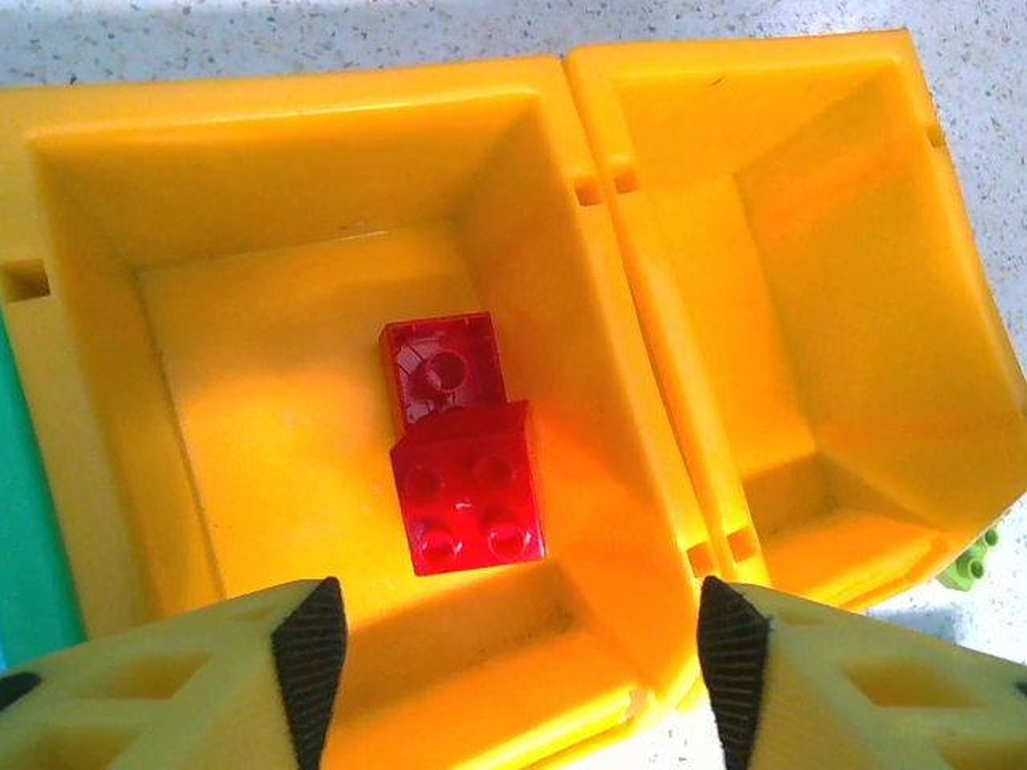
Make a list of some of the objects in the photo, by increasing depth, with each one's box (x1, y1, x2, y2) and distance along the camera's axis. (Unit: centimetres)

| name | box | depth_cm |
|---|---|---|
| green toy brick | [0, 319, 83, 666] | 10.0 |
| red toy brick | [392, 401, 544, 576] | 14.8 |
| red toy brick | [379, 313, 505, 435] | 18.1 |
| yellow plastic bin | [0, 58, 716, 768] | 18.4 |
| yellow plastic bin | [566, 32, 1027, 610] | 22.2 |
| green toy brick | [937, 528, 998, 590] | 25.3 |

